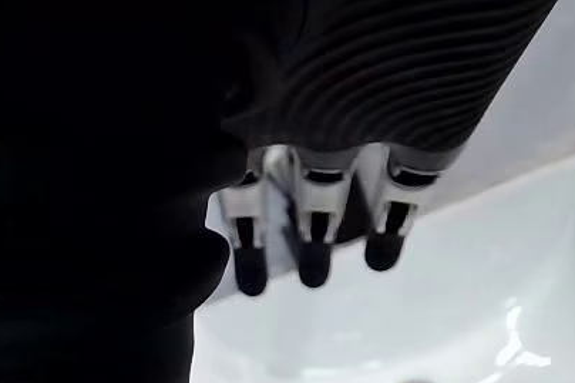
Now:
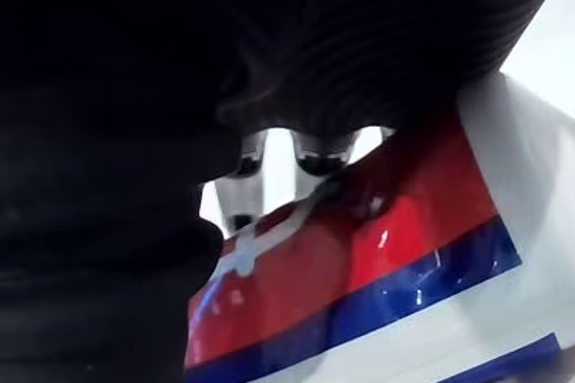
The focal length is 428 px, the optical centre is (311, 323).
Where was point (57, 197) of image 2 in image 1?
on the gripper
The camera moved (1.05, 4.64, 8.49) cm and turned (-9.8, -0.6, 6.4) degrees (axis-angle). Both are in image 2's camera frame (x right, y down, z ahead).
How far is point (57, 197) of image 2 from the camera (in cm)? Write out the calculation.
Same point in image 1: it moves with the camera, so can't triangulate
Depth: about 5.6 cm
